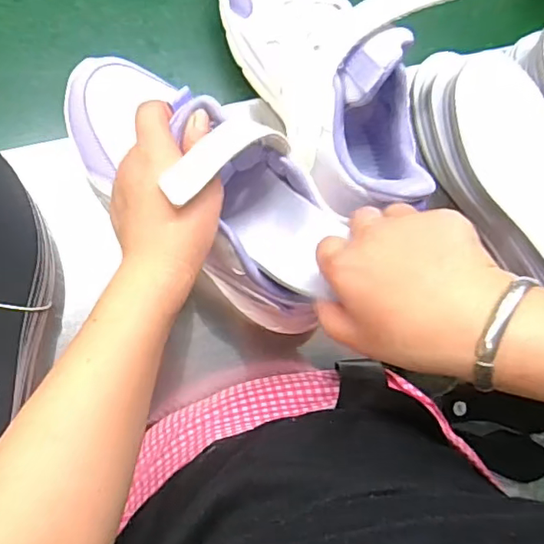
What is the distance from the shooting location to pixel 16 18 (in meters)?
0.47

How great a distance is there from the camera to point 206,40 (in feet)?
1.65

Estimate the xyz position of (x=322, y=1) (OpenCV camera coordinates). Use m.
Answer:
(0.034, -0.194, 0.428)

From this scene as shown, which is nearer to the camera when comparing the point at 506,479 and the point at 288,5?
the point at 288,5

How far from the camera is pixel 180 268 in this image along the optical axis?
305 millimetres

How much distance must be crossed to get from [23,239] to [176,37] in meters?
0.24

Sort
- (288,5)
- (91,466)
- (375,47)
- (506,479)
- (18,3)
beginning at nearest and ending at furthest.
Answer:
1. (91,466)
2. (375,47)
3. (288,5)
4. (18,3)
5. (506,479)

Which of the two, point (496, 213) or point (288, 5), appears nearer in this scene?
point (288, 5)

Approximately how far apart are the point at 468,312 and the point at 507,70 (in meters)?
0.31

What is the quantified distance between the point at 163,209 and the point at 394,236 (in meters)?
0.12

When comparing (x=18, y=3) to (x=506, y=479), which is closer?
(x=18, y=3)

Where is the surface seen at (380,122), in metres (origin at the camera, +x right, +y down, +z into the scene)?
(0.082, -0.115, 0.463)

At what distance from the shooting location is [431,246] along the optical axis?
0.28 metres

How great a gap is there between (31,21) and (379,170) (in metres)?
0.32

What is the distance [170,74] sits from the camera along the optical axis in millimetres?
494

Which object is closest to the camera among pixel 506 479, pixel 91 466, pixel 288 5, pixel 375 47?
pixel 91 466

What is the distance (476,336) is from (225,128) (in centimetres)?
18.1

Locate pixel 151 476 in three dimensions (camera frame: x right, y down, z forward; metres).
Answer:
(-0.079, 0.134, 0.350)

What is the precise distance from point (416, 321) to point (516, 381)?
48 millimetres

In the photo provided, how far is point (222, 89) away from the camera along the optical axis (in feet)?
1.64

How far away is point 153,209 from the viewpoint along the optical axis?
309 mm

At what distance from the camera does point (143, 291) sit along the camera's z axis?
29.5 cm

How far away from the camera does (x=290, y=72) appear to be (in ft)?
1.37
